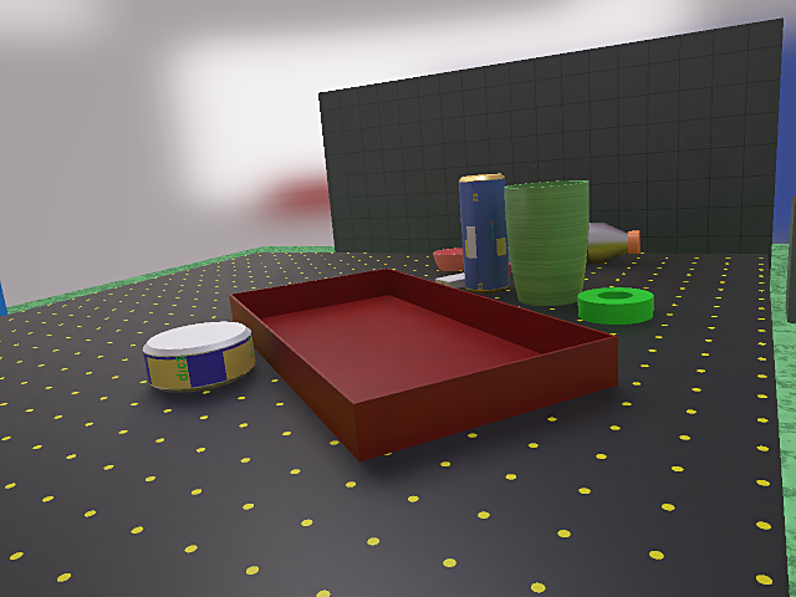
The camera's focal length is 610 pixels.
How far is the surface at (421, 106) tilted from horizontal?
~90 degrees
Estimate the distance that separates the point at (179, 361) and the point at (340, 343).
~15 cm
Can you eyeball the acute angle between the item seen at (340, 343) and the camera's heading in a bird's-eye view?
~24 degrees
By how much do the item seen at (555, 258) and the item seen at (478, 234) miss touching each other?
~2 cm
